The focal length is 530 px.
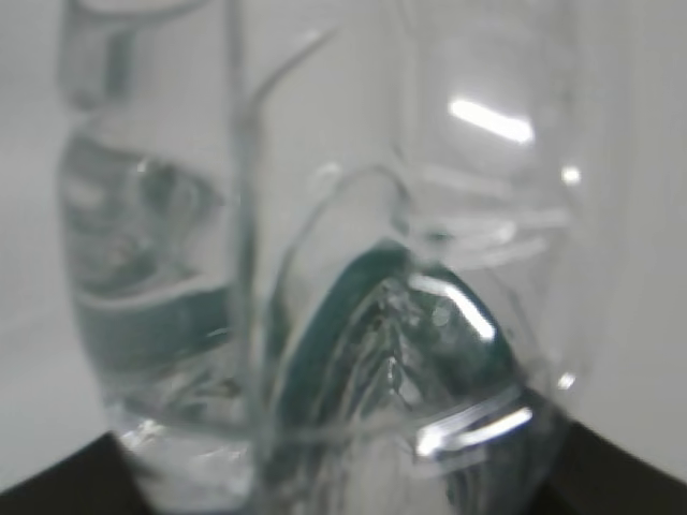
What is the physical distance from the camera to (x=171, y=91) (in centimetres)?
33.2

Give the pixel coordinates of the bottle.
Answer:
[321, 268]

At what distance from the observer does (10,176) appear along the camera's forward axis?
0.951 ft

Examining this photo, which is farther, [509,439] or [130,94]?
[130,94]

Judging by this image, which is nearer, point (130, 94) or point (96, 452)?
point (96, 452)

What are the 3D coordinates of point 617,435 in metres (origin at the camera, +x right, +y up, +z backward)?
(0.178, -0.128, -0.347)

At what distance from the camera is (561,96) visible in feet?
1.122

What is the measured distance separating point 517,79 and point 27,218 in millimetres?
311

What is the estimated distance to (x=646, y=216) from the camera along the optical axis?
0.331m

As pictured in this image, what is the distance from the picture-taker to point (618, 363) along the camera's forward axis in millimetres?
345

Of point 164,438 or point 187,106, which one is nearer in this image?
point 164,438

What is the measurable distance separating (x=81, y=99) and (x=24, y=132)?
0.041 meters

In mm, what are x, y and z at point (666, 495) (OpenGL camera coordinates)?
(37, -29, -61)

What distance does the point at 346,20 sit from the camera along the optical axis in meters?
0.337

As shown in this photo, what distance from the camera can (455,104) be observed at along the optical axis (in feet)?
1.127

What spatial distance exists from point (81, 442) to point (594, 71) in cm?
42.5

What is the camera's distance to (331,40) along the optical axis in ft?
1.108

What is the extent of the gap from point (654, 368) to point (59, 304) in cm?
37.8
